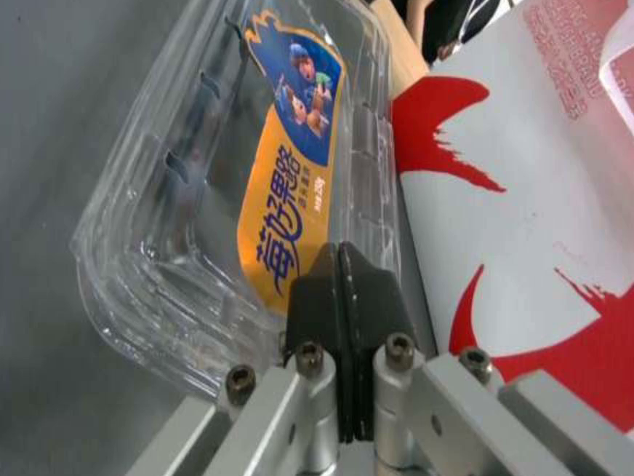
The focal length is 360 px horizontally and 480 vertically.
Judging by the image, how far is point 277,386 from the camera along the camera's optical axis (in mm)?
83

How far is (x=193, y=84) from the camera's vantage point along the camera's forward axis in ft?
0.552

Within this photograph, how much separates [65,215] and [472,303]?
260 millimetres

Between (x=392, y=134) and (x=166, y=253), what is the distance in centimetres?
27.0

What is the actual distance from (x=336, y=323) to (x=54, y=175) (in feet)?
0.301

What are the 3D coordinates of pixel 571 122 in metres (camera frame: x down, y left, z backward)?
(-0.060, -0.176, -0.248)

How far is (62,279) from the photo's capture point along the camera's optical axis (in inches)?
3.88

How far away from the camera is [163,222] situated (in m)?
0.139

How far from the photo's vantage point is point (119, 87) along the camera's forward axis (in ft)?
0.433

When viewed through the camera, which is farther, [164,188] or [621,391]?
[621,391]

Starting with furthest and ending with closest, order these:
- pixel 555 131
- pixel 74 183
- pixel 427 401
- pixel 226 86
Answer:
pixel 555 131 → pixel 226 86 → pixel 74 183 → pixel 427 401

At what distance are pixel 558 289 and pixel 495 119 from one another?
0.109m

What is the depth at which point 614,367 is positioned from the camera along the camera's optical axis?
215 mm

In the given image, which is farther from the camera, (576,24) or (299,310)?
(576,24)

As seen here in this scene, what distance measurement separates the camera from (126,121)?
130mm

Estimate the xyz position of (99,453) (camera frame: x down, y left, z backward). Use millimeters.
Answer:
(43, 58, -93)

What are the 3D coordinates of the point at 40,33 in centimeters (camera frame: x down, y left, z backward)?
(-5.1, 9.2, -11.4)

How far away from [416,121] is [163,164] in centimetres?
25.7

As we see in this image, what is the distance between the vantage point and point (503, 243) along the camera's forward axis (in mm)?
263

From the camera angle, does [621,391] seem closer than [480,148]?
Yes

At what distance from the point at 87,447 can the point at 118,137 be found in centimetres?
7.7

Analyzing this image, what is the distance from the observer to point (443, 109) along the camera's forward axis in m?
0.318

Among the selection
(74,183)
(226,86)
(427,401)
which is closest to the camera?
(427,401)
